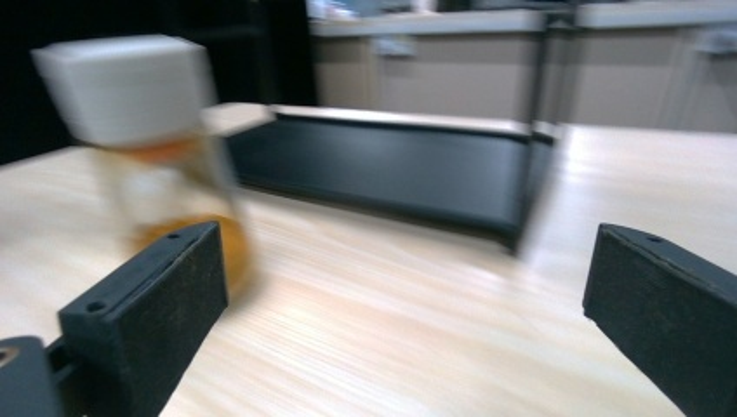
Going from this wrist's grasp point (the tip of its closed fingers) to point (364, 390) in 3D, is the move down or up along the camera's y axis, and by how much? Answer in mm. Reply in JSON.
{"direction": "down", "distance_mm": 80}

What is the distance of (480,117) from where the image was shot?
5.046ft

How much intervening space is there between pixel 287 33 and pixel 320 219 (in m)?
1.420

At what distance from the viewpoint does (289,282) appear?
0.849 feet

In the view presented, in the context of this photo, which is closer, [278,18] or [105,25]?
[105,25]

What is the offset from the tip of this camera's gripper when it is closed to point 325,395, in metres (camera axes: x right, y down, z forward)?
(-0.029, 0.082, 0.067)

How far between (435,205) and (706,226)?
0.215m

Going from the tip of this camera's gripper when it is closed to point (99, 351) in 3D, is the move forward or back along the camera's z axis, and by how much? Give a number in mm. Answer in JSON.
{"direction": "back", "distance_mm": 55}

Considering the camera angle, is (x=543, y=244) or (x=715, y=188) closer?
(x=543, y=244)

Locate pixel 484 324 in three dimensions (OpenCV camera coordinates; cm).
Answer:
(6.6, 6.6, 21.5)

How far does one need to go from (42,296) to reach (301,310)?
0.186 meters

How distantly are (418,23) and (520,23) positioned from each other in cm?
39.0

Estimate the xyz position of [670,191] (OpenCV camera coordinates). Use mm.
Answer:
(286, -16, 356)

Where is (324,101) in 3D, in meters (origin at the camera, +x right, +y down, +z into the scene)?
(-0.223, -0.548, 1.935)

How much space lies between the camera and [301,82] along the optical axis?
165.3 centimetres

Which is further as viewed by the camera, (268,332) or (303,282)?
(303,282)

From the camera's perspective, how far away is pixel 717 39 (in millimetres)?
1081

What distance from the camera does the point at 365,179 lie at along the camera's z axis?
387 millimetres

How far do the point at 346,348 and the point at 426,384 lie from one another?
0.153 ft

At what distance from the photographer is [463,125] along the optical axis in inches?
20.45

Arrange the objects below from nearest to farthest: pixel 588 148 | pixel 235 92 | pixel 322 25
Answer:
pixel 588 148 → pixel 235 92 → pixel 322 25

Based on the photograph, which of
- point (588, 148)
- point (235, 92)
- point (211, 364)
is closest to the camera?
point (211, 364)

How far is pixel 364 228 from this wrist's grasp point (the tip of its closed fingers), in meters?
0.206

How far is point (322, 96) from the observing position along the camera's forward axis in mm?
1926

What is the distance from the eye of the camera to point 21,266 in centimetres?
29.3

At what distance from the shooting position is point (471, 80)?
1.493 m

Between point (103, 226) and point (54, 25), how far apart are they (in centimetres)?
101.6
